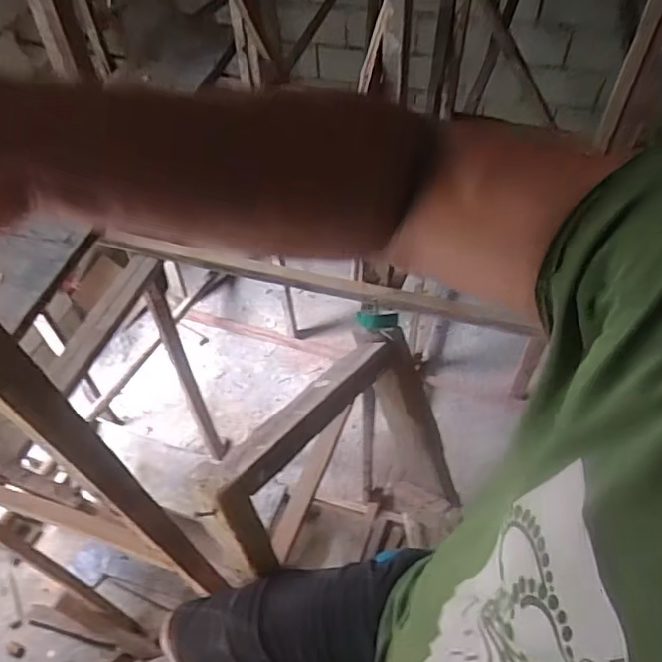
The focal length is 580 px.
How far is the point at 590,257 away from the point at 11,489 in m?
1.398

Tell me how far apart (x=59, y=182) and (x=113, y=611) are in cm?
232.7

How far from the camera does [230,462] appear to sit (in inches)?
27.43

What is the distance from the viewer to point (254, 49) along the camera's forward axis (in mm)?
2197

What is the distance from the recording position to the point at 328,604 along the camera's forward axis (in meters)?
0.629

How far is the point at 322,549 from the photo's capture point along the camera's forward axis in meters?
2.705

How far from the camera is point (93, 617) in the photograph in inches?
83.95

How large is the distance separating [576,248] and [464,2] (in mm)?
1735

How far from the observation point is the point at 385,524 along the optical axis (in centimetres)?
269.9

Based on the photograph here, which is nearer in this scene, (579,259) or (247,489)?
(579,259)

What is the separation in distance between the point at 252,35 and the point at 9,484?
163.8 centimetres

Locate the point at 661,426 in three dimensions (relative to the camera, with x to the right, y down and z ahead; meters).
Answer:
(0.128, 0.037, 0.221)

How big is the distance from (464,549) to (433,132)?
0.306 m

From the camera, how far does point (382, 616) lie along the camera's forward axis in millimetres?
603

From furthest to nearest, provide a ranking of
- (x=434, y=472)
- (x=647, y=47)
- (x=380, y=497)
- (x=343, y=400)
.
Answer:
(x=380, y=497), (x=647, y=47), (x=434, y=472), (x=343, y=400)

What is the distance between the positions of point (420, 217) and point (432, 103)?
1.614 metres

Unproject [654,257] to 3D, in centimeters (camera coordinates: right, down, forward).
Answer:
(13.9, -3.1, 25.0)

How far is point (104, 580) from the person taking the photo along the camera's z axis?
101.88 inches

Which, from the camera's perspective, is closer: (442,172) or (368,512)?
(442,172)

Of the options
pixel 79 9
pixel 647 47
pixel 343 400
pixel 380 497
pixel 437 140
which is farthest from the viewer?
pixel 380 497

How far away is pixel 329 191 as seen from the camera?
339 millimetres

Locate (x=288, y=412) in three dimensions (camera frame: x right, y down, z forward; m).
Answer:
(-0.054, 0.107, 0.759)

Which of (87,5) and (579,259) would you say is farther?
(87,5)
